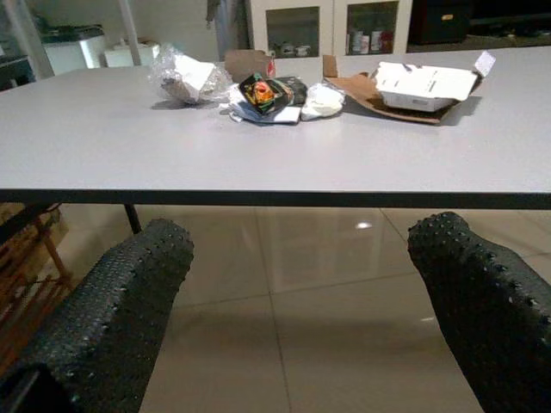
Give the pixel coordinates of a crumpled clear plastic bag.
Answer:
(185, 77)

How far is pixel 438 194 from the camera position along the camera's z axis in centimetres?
27.4

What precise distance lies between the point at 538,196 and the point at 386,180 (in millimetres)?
111

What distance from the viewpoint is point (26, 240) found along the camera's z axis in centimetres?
103.1

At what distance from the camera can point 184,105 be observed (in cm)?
52.7

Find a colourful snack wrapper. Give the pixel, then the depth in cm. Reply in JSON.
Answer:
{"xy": [269, 91], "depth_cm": 40.8}

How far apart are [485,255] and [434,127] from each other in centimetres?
35.8

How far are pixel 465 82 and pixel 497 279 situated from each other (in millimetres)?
397

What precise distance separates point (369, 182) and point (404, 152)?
0.075 metres

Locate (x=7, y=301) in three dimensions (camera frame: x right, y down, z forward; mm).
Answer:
(-775, 281, 1000)

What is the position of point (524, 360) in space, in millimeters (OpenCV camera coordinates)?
(43, 27, 60)

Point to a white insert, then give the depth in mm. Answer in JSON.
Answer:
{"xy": [413, 82], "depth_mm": 411}

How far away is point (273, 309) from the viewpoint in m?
1.042

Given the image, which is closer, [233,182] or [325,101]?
[233,182]

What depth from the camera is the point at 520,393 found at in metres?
0.062

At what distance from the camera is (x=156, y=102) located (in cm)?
54.8

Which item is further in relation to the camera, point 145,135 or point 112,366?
point 145,135

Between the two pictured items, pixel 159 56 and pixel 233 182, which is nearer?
pixel 233 182

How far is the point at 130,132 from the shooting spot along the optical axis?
0.432 metres

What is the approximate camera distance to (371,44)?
62.26 inches

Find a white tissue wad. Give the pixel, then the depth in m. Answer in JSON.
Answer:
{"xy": [320, 101], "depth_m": 0.430}
